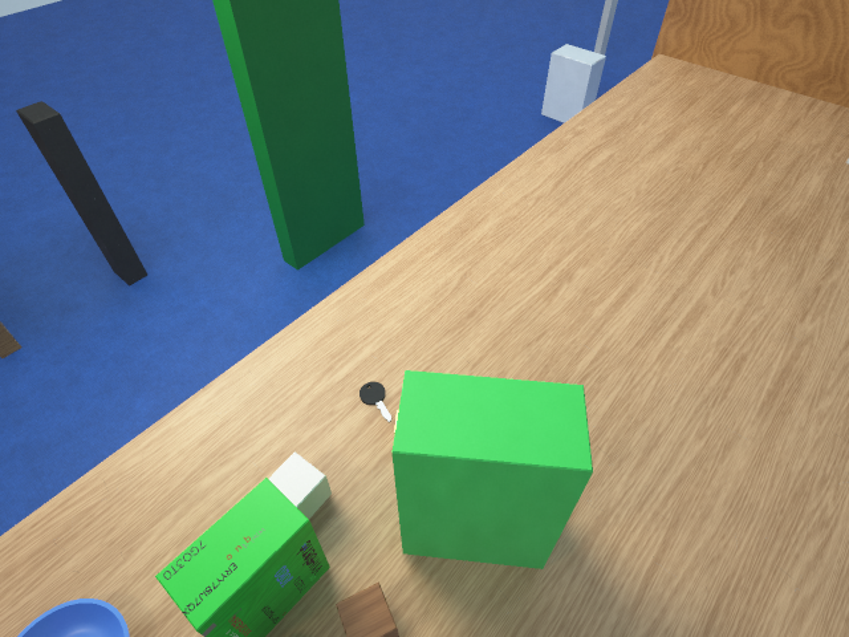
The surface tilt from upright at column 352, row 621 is 90 degrees.
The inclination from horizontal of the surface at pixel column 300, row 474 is 0 degrees.
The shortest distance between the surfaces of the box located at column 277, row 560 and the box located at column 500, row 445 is 6 cm.
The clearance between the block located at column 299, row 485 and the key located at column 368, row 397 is 8 cm.
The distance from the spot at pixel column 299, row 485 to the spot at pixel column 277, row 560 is 9 cm.
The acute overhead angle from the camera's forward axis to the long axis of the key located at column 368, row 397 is 48 degrees.
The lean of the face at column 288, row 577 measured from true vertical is 0 degrees.
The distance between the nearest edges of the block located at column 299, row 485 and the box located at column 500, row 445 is 7 cm.
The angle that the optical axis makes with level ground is 48 degrees.
